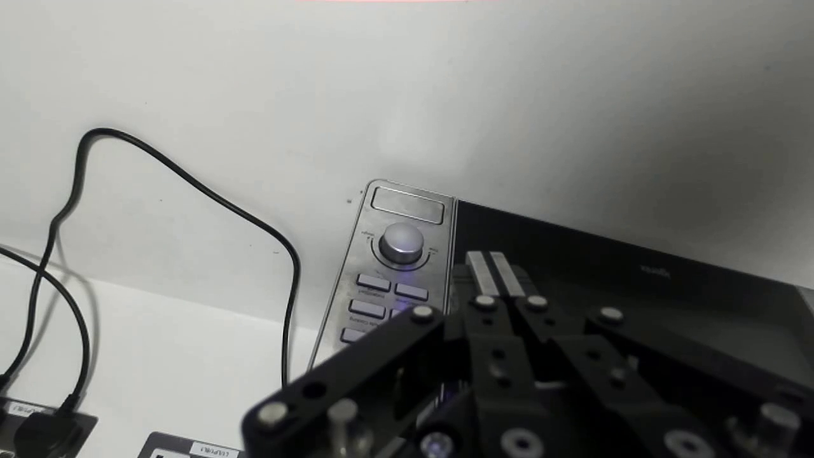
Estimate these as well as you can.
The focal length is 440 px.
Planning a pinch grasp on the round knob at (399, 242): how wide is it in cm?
3.2 centimetres
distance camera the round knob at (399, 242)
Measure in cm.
31.5 centimetres
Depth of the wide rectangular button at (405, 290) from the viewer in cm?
29.9 centimetres
